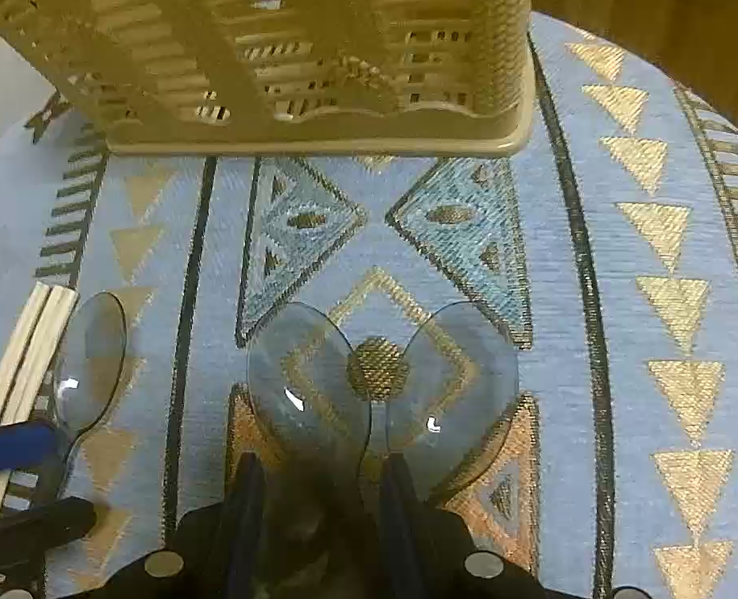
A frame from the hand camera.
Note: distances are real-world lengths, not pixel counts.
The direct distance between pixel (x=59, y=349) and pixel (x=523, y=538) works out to 18.2 cm.
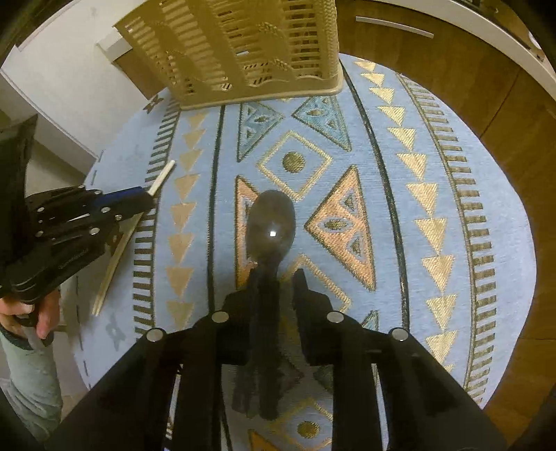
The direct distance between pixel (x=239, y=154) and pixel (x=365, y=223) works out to 11.4 cm.
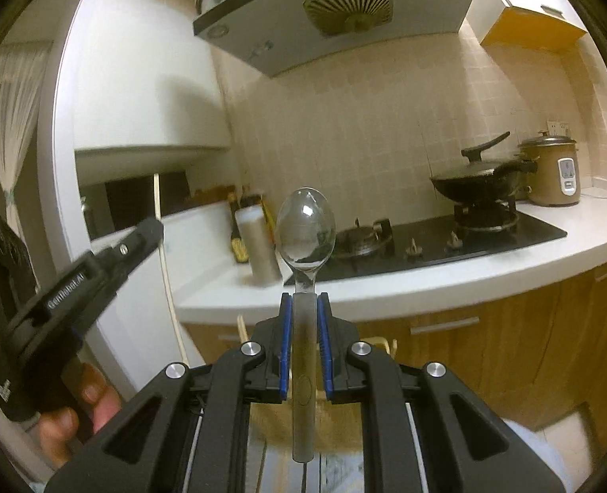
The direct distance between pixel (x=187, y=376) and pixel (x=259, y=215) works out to 53.4 cm.
